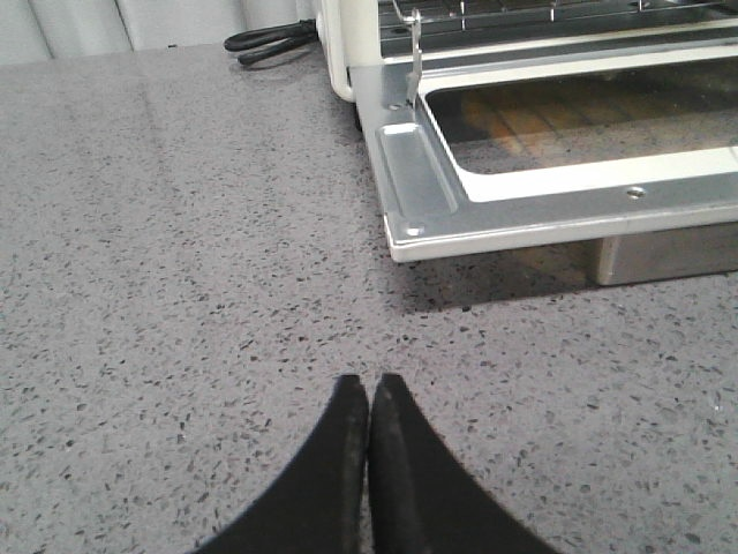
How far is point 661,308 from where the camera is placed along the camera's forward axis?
195 mm

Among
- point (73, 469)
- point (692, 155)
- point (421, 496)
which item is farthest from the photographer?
point (692, 155)

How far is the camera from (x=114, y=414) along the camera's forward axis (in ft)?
0.591

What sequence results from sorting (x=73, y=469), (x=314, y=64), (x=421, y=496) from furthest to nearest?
(x=314, y=64)
(x=73, y=469)
(x=421, y=496)

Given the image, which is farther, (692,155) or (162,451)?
(692,155)

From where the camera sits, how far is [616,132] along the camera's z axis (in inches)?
12.17

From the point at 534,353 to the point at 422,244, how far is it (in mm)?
51

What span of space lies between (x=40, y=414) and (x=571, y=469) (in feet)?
0.530

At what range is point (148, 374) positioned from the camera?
193mm

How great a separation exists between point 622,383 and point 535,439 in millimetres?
34

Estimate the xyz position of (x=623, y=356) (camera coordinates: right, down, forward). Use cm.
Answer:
(7.9, 3.2, 17.9)

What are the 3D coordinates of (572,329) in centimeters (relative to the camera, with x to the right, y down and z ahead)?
(6.8, 2.5, 19.1)

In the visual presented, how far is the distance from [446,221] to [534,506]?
8.7cm

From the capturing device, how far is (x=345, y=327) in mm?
203

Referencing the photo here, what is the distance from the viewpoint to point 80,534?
14.9cm

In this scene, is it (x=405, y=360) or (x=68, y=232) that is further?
(x=68, y=232)

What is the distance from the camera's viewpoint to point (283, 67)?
1.533ft

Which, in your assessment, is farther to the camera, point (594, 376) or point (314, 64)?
point (314, 64)

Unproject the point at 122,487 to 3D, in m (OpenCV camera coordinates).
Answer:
(-0.068, 0.064, 0.159)

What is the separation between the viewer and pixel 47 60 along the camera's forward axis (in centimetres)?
55.2

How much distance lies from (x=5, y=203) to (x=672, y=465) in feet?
1.083

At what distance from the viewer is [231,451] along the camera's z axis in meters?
0.164

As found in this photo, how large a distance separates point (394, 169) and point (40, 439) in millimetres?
148
